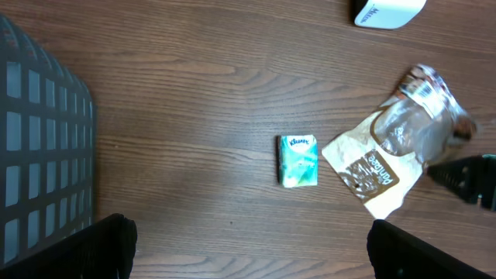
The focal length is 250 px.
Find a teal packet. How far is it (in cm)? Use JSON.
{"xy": [298, 156], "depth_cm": 35.6}
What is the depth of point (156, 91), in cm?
36.5
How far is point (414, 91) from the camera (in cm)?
42.4
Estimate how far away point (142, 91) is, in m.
0.362
